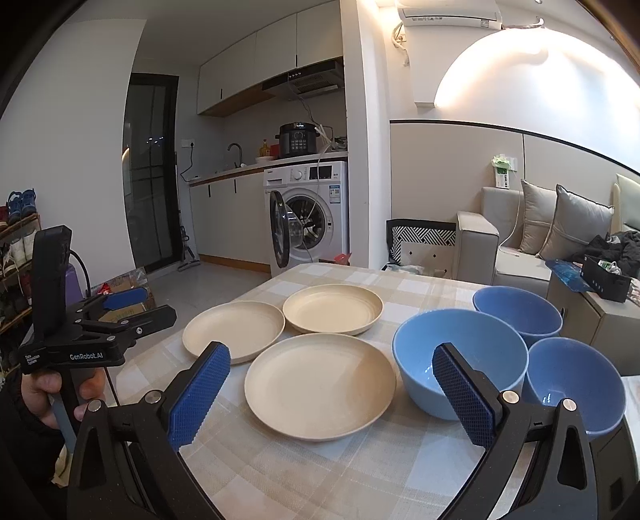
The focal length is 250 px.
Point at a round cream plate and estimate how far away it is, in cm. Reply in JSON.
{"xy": [341, 309], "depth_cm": 51.0}
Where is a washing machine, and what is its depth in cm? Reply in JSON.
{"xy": [305, 197], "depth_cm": 147.9}
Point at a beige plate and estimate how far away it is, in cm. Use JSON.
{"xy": [314, 387], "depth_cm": 30.4}
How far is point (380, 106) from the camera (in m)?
1.36
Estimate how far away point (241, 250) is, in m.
2.08
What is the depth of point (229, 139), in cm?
233.8
